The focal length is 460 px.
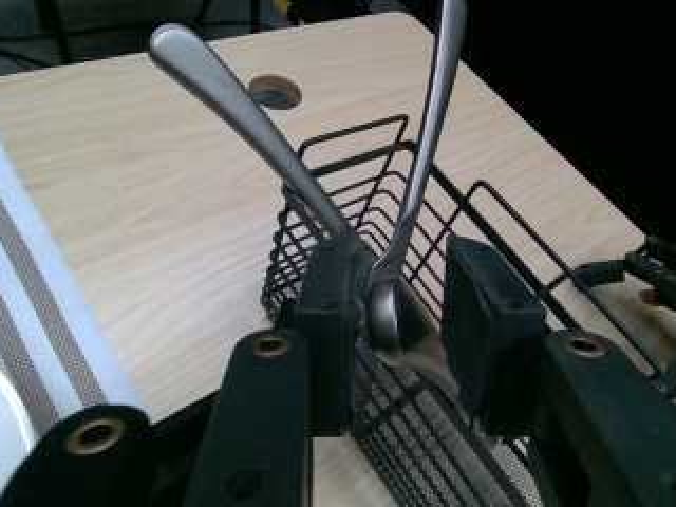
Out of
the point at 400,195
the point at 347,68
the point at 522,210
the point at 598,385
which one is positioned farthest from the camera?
the point at 347,68

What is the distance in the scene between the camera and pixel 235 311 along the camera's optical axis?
12.04 inches

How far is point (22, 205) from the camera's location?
31.3 cm

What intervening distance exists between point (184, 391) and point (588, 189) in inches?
16.90

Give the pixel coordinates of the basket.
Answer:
(505,231)

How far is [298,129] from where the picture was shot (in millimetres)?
413

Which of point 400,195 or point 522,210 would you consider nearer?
point 400,195

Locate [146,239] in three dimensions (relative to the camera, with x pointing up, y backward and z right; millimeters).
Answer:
(9, -319, -129)

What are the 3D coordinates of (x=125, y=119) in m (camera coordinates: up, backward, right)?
(0.107, -0.374, -0.168)

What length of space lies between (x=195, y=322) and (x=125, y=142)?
0.16m

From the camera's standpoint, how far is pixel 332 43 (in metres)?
0.50

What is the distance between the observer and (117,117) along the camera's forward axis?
372mm

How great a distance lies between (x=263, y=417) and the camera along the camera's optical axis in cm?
5.8

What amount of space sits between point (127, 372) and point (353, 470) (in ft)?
0.47

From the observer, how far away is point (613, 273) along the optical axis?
363 mm

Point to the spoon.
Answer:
(396, 263)

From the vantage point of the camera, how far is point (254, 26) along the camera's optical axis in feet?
3.73

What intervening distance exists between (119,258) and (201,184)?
0.274 feet

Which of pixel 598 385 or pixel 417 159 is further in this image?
pixel 417 159
